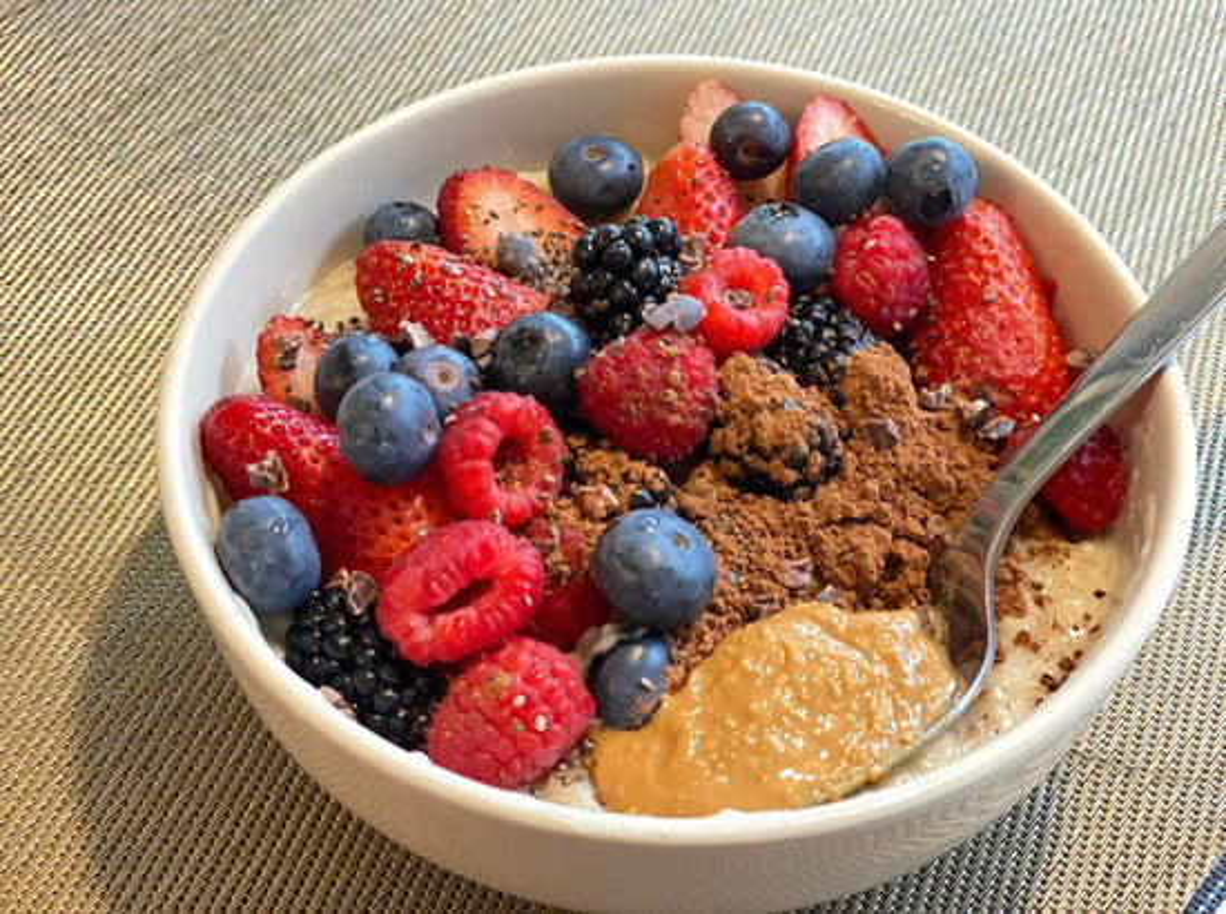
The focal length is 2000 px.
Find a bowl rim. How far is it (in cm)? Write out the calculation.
Pixel: (602, 821)
Edge pixels: (157, 464), (1164, 598)
Size in the image = √((1164 − 157)² + (598 − 464)²) = 1016 px
Actual size ≈ 14.5 cm
Depth = focal length × actual size ÷ size in the image = 2000 × 14.5 ÷ 1016 = 28.5 cm
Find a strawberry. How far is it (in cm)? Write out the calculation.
Pixel: (317, 482)
Edge pixels: (203, 417), (420, 538)
Size in the image = √((420 − 203)² + (538 − 417)²) = 248 px
Actual size ≈ 3.9 cm
Depth = focal length × actual size ÷ size in the image = 2000 × 3.9 ÷ 248 = 31.5 cm
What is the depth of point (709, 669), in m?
0.302
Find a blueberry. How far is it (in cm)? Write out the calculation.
Pixel: (654, 569)
Edge pixels: (607, 527), (703, 609)
Size in the image = √((703 − 607)² + (609 − 527)²) = 126 px
Actual size ≈ 1.9 cm
Depth = focal length × actual size ÷ size in the image = 2000 × 1.9 ÷ 126 = 30.2 cm
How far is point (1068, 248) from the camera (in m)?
0.352
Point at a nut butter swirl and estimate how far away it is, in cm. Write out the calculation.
Pixel: (781, 714)
Edge pixels: (598, 790), (941, 652)
Size in the image = √((941 − 598)² + (790 − 652)²) = 370 px
Actual size ≈ 5.5 cm
Depth = focal length × actual size ÷ size in the image = 2000 × 5.5 ÷ 370 = 29.7 cm
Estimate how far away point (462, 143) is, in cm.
37.5
